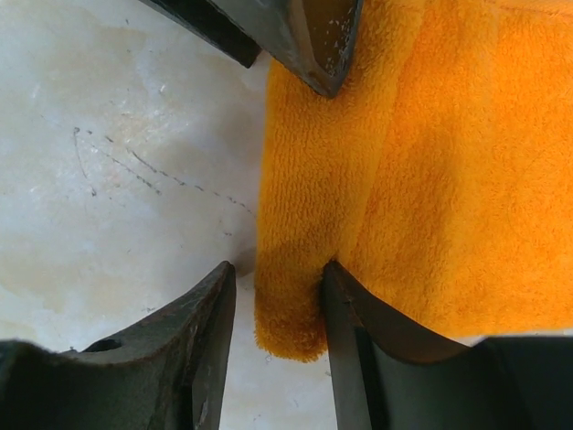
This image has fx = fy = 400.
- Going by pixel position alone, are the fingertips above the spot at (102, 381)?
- Yes
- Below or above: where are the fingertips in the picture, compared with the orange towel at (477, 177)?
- Below
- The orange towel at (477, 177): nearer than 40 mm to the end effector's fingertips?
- No
